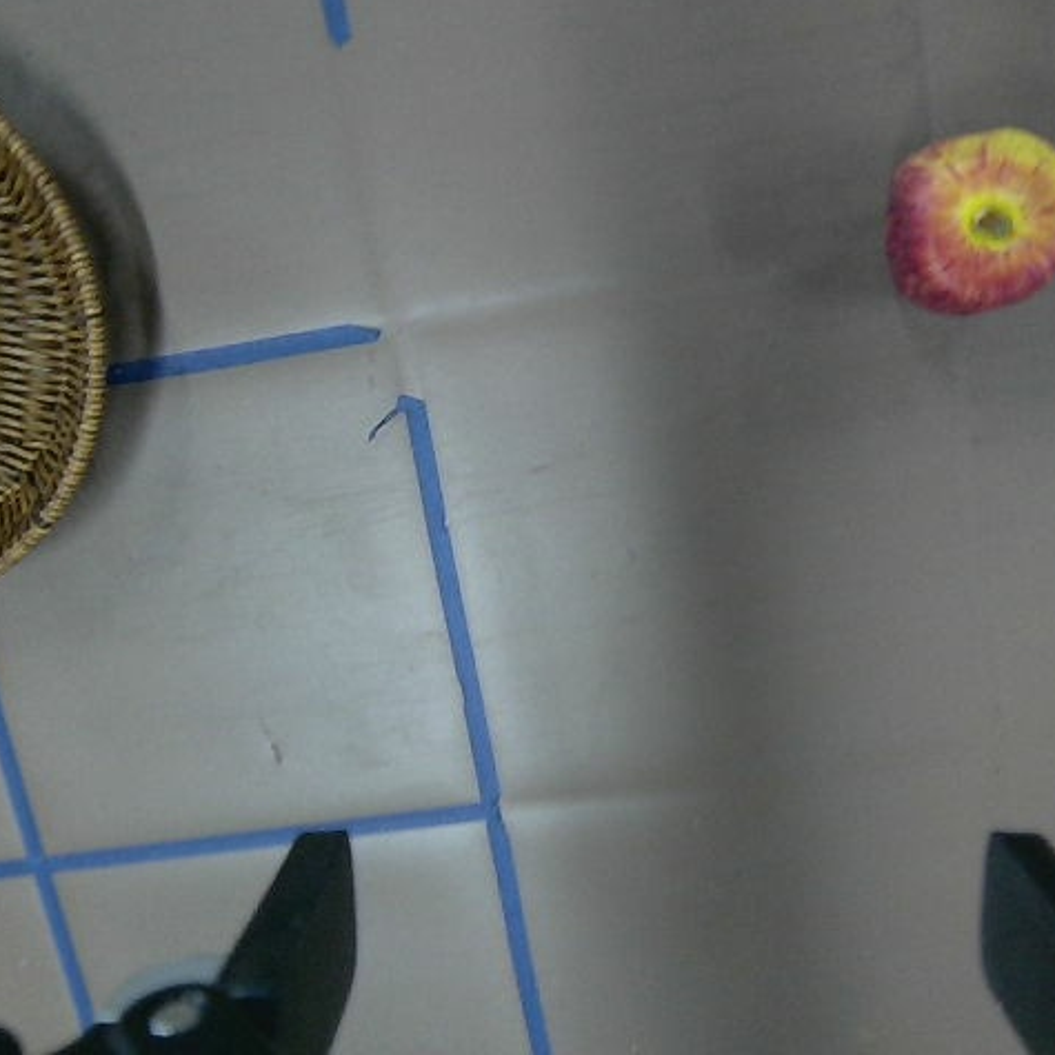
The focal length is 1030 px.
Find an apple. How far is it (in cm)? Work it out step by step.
Position in the image: (982, 201)
Endpoints: (979, 134), (979, 312)
Size in the image = 312 - 134 = 178 px
Real size ~ 6.3 cm
Distance = focal length * real size / size in the image = 1030 * 6.3 / 178 = 36.5 cm
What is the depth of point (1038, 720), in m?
0.473
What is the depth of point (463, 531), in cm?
47.2
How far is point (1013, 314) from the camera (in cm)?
43.9
